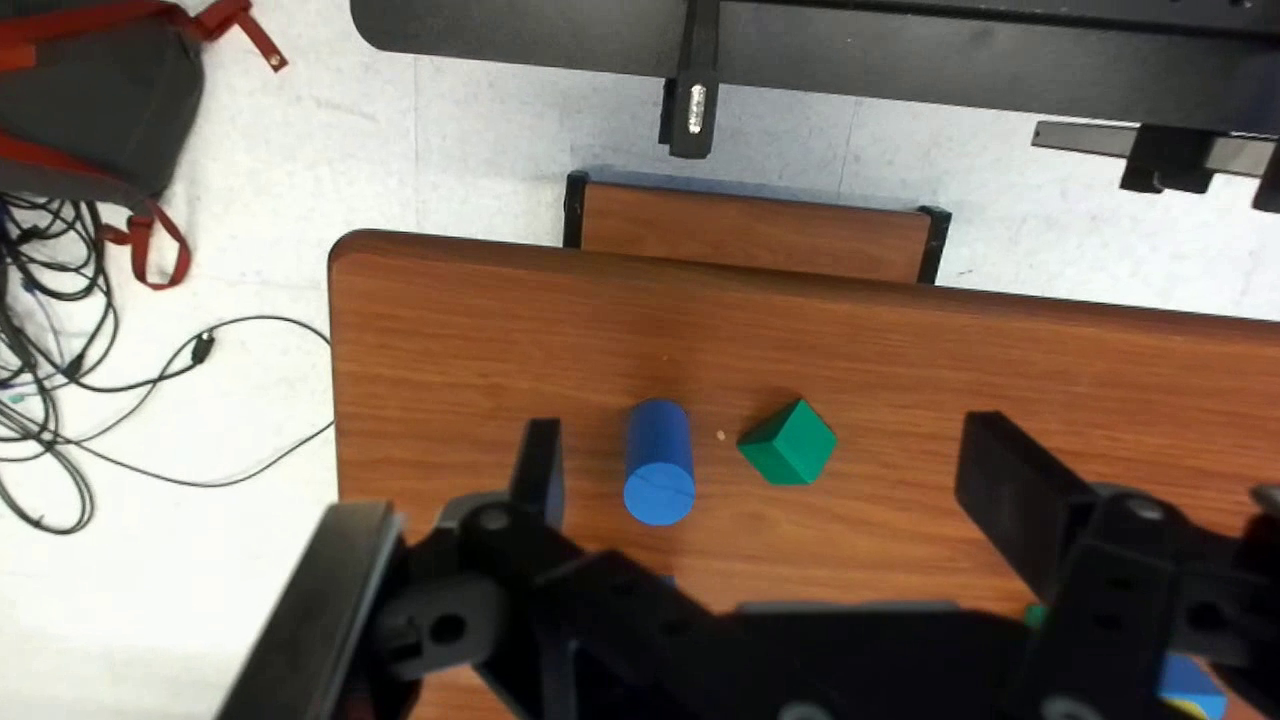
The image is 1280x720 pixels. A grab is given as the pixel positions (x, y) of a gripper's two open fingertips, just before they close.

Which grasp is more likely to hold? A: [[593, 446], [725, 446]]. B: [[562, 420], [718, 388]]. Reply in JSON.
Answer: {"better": "A", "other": "slips"}

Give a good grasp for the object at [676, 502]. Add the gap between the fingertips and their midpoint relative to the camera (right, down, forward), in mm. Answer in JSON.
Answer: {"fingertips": [[603, 456], [715, 457]], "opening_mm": 50, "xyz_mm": [8, 43, 328]}

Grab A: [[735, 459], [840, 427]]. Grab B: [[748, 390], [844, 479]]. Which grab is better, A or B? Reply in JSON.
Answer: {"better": "B", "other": "slips"}

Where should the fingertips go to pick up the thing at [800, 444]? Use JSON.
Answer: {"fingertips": [[751, 407], [821, 479]]}

